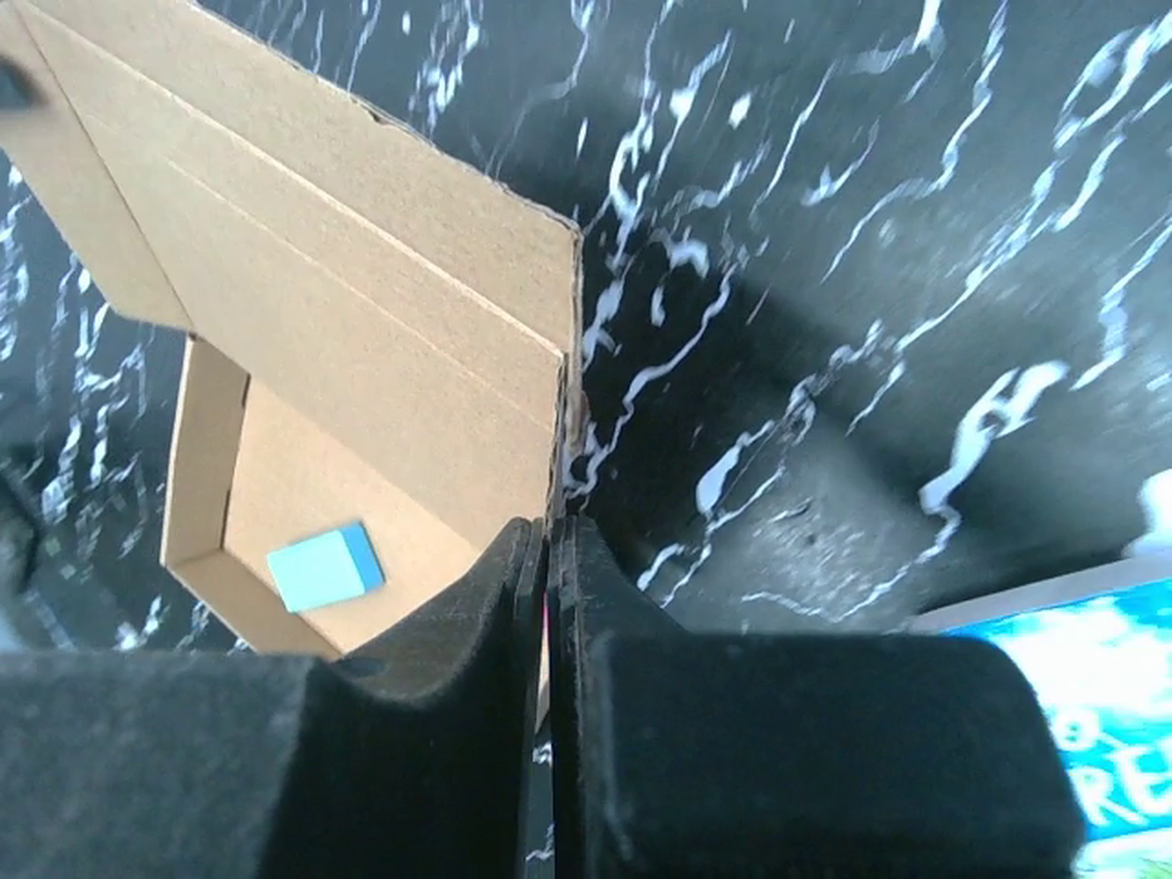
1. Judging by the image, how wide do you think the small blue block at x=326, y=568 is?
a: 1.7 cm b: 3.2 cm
b
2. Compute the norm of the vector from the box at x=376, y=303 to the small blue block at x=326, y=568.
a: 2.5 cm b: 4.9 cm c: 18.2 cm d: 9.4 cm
c
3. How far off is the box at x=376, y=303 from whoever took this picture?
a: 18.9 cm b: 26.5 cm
a
